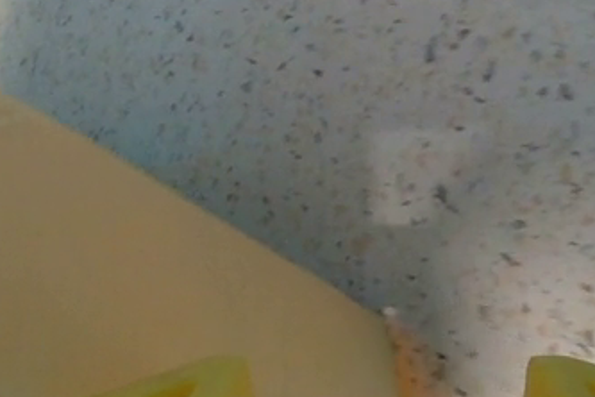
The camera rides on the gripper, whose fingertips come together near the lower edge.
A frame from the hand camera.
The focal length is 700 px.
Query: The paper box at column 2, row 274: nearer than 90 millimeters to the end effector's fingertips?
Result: yes
